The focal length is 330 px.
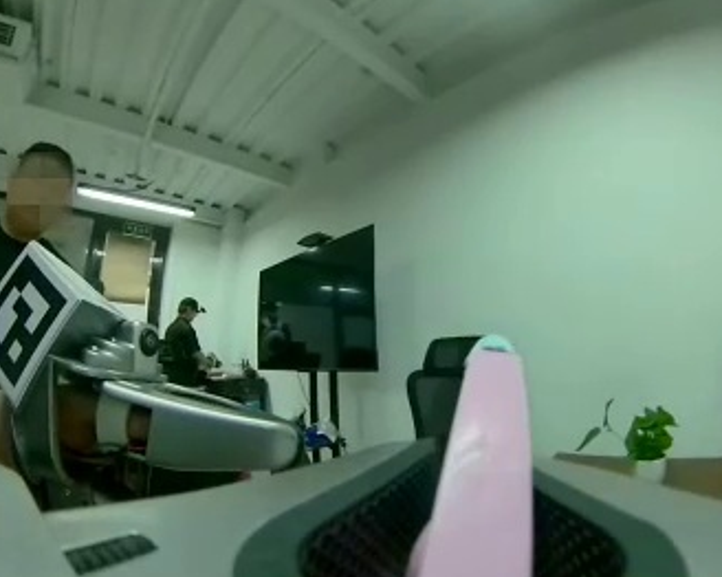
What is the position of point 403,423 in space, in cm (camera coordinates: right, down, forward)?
(21.0, 74.6, 176.8)

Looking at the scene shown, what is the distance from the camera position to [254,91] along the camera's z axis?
224.3 centimetres

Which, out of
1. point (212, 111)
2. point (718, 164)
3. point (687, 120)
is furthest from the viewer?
point (212, 111)

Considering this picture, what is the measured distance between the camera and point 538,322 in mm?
1237

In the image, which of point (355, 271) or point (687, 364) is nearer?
point (687, 364)

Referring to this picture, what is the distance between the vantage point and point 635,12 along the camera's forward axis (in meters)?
0.954

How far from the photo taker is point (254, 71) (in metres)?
2.057

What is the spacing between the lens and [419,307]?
69.77 inches

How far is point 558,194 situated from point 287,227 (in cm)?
244.0

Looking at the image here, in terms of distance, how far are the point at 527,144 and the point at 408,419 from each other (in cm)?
155.2

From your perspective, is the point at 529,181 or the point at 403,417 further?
the point at 403,417

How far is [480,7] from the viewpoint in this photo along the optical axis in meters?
1.385

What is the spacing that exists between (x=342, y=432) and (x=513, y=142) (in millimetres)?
2044

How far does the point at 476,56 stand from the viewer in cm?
169.4

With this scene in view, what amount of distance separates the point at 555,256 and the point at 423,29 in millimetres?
1494

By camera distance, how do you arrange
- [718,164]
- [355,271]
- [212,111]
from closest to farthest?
1. [718,164]
2. [355,271]
3. [212,111]

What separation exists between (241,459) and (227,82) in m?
2.653

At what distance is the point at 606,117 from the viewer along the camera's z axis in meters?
1.068

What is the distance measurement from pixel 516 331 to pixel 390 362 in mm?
798

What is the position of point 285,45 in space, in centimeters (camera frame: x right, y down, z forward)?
(-54.0, -144.9, 183.1)

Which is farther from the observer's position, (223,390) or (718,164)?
(223,390)

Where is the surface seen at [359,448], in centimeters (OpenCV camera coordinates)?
(-4.3, 100.2, 203.8)

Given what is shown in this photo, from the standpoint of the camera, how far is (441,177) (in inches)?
69.63
